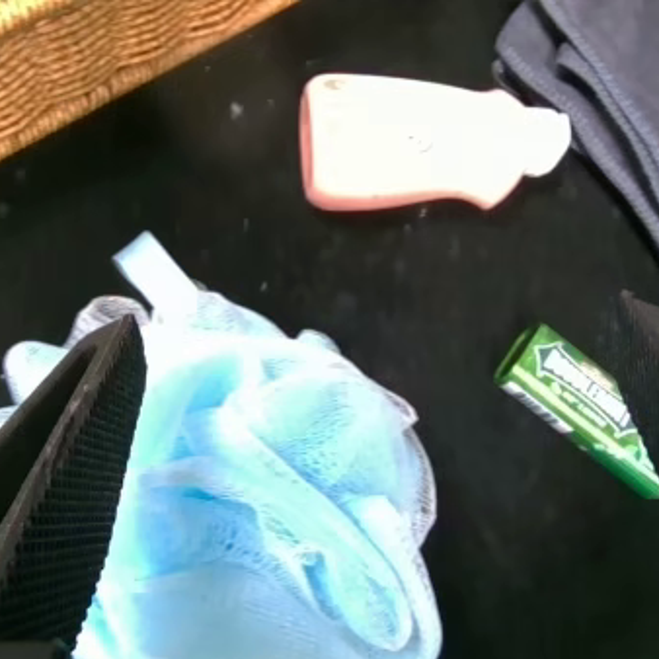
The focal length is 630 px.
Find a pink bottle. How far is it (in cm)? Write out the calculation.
Position in the image: (408, 143)
Edge pixels: (435, 84), (435, 197)
Span in the image = 197 - 84 = 113 px
Real span ≈ 4.5 cm
Distance = focal length × real span / span in the image = 630 × 4.5 / 113 = 25.1 cm
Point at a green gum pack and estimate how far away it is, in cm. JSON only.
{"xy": [552, 379], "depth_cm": 24.8}
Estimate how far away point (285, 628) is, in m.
0.14
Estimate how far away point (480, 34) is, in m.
0.30
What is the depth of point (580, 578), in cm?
24.8
